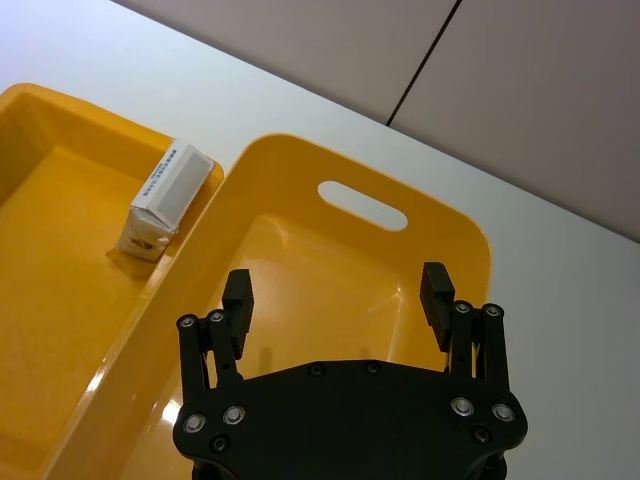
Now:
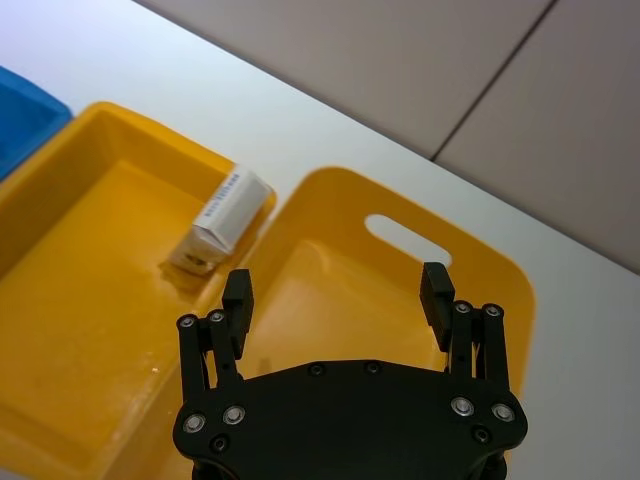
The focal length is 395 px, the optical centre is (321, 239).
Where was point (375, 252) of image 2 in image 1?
[331, 220]
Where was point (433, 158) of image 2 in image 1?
[388, 123]
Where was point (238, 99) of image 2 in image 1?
[178, 74]
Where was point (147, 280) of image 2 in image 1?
[96, 271]
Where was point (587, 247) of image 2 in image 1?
[542, 199]
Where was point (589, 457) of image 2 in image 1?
[552, 397]
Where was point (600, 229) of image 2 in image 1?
[553, 180]
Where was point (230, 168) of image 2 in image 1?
[168, 144]
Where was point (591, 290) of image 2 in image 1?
[547, 240]
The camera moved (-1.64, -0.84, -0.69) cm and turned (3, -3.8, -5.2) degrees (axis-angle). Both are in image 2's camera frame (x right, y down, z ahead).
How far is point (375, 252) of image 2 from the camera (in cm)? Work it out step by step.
Same point in image 1: (331, 220)
Lens distortion: small
With the camera's turn undone = (331, 220) rotated by (-3, 3.8, 5.2) degrees = (358, 243)
Disparity in x = 358 - 375 = -17 px
Pixels from centre = 358 - 321 = 37 px
Depth = (focal length × move right - pixels from centre × move ahead) / disparity = (395 × (-1.64) - 37 × (-0.69)) / (-17) = (-647.8 - (-25.53)) / (-17) = -622.27 / (-17) = 36.6 cm
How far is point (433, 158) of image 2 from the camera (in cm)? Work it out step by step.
Same point in image 1: (388, 123)
Lens distortion: small
With the camera's turn undone = (388, 123) rotated by (-3, 3.8, 5.2) degrees = (424, 151)
Disparity in x = 424 - 433 = -9 px, too small to triangulate
Depth by eye ≈ 51.0 cm
